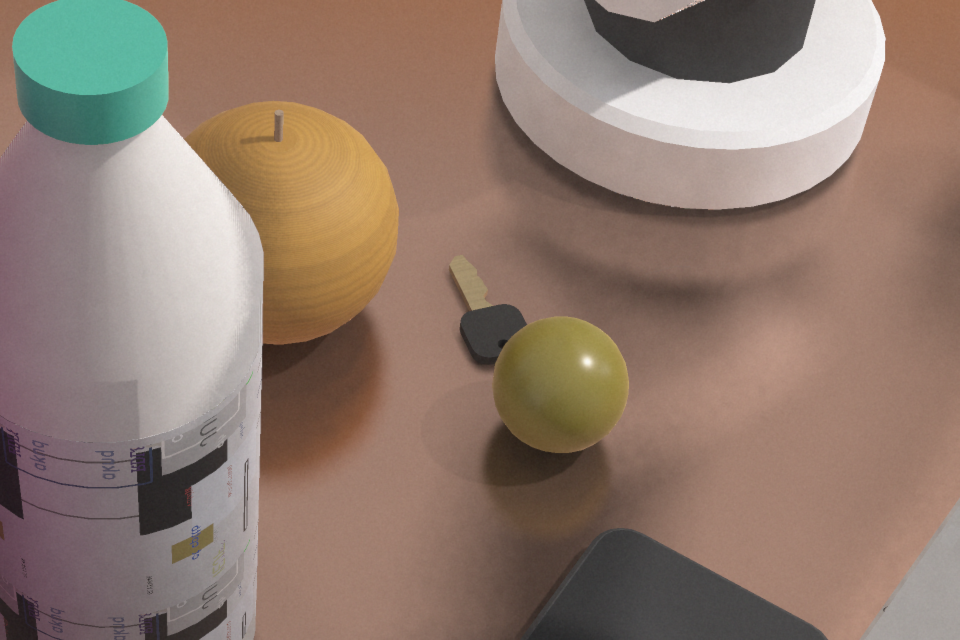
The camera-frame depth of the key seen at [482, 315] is 630 millimetres.
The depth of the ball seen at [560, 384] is 572 millimetres.
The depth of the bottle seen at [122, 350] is 420 millimetres.
